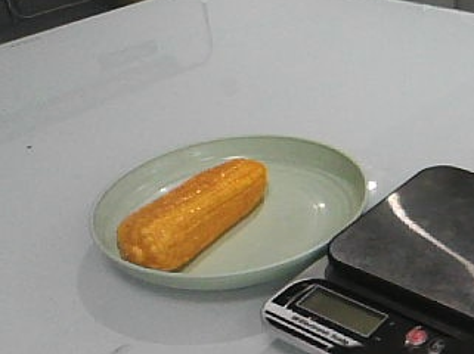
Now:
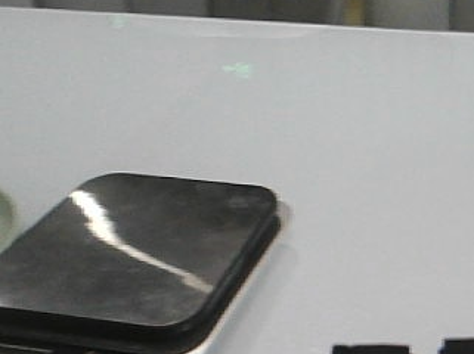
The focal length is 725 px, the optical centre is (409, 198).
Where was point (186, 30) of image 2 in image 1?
out of view
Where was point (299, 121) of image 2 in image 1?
out of view
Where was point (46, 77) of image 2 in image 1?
[387, 63]
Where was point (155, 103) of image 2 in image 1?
out of view
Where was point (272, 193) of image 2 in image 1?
out of view
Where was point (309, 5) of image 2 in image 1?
out of view
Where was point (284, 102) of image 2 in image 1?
out of view
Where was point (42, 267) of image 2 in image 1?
[387, 241]
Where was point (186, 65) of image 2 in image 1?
out of view
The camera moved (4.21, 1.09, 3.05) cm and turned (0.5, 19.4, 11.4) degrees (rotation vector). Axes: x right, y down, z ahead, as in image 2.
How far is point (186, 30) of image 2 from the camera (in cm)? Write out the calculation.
In image 1: out of view, so can't triangulate
Estimated depth ≈ 88.6 cm
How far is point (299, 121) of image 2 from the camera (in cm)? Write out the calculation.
In image 1: out of view, so can't triangulate
Estimated depth ≈ 66.1 cm
